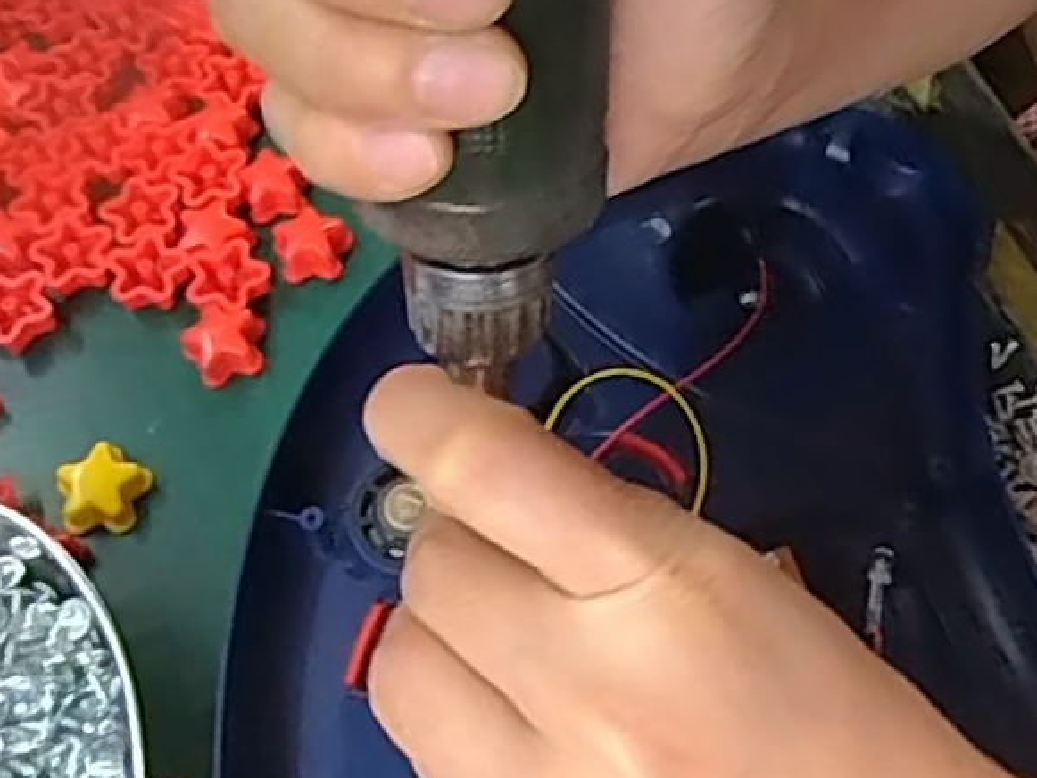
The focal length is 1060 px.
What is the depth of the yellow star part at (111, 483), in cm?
31.1
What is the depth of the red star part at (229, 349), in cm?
33.6
